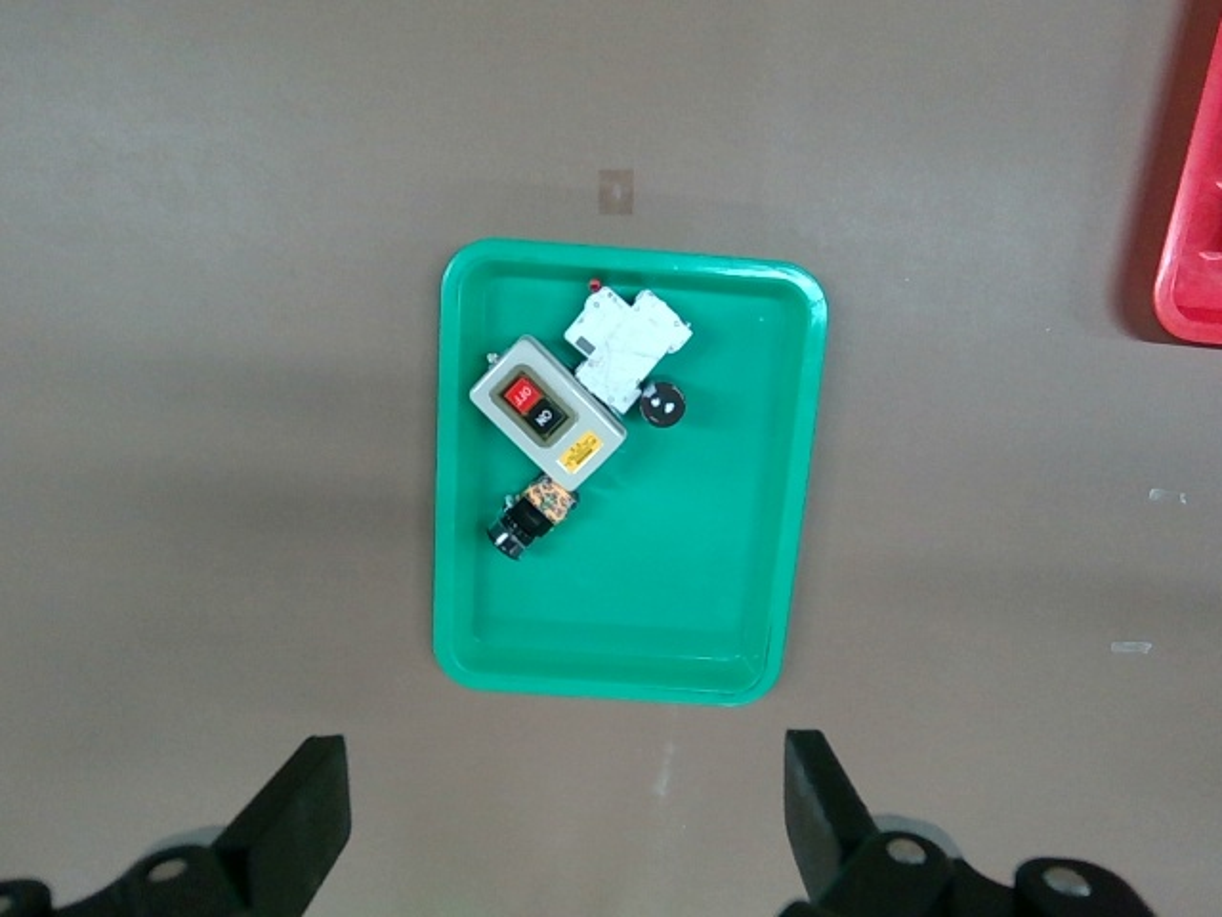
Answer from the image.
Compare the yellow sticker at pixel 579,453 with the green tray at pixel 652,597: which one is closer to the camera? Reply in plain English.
The nearer to the camera, of the yellow sticker at pixel 579,453 and the green tray at pixel 652,597, is the yellow sticker.
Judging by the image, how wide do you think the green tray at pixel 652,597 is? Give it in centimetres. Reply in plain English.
The breadth of the green tray at pixel 652,597 is about 26.0cm.
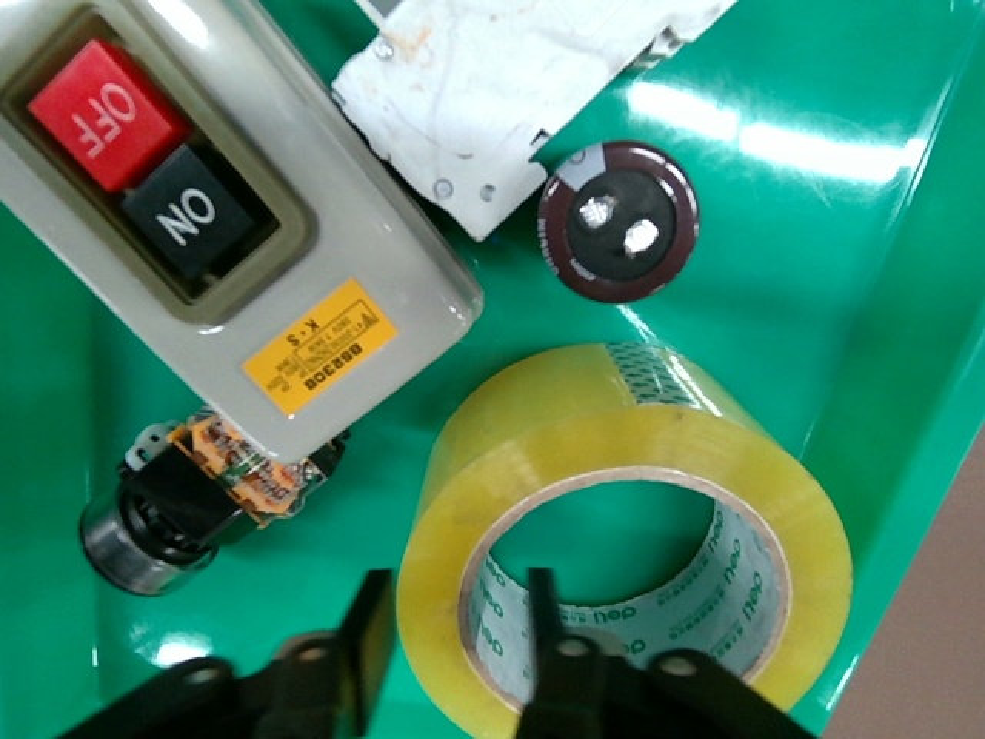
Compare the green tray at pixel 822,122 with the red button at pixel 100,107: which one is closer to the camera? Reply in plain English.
The nearer to the camera, of the green tray at pixel 822,122 and the red button at pixel 100,107, is the red button.
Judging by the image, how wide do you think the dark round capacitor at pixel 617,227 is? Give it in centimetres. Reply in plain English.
The breadth of the dark round capacitor at pixel 617,227 is about 3.0cm.
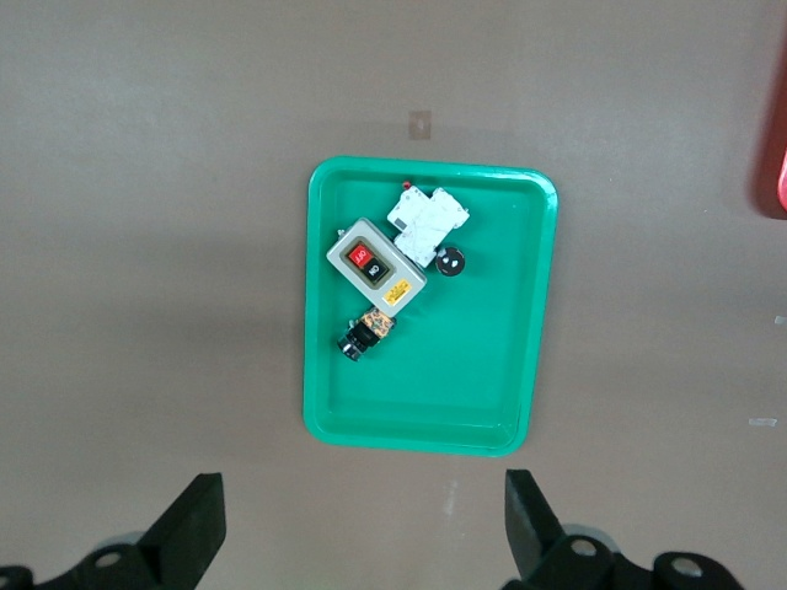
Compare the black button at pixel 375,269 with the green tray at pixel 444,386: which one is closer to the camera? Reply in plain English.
The nearer to the camera, of the black button at pixel 375,269 and the green tray at pixel 444,386, is the black button.
